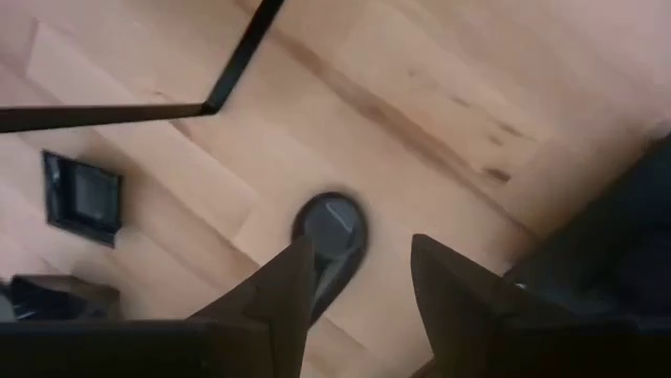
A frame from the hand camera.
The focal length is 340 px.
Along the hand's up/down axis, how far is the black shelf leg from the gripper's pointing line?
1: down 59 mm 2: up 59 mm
2: up 59 mm
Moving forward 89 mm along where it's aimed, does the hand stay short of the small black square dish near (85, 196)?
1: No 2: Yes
2: Yes
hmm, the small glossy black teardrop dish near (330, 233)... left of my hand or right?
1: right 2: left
2: left
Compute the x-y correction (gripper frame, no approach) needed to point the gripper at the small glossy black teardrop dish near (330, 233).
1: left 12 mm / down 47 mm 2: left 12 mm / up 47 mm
1: left 12 mm / down 47 mm
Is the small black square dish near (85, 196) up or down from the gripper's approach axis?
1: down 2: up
1: down
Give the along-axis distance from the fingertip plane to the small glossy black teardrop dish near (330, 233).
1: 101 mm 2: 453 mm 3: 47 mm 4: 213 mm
1: 101 mm
